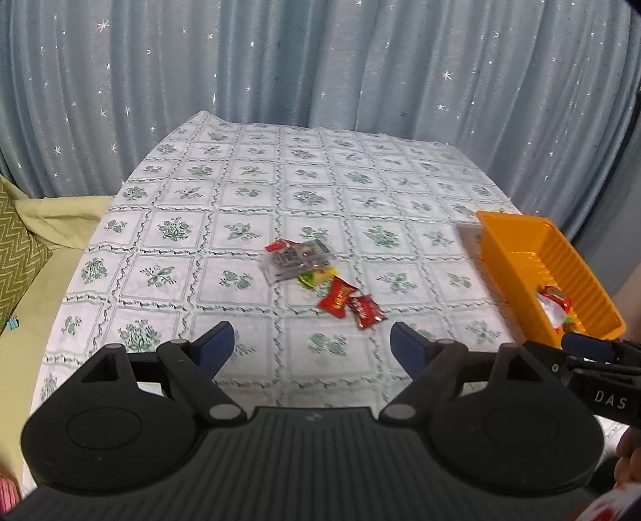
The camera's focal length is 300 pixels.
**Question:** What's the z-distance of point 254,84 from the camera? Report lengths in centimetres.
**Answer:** 70.6

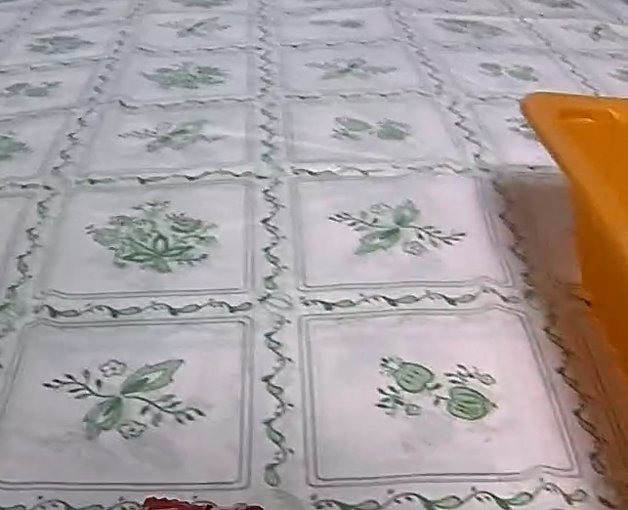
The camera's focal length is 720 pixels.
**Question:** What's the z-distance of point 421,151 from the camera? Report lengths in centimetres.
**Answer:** 35.2

